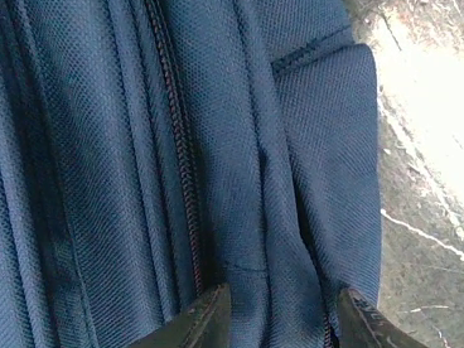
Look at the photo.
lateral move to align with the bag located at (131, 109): left 0.034 m
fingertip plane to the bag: 0.010 m
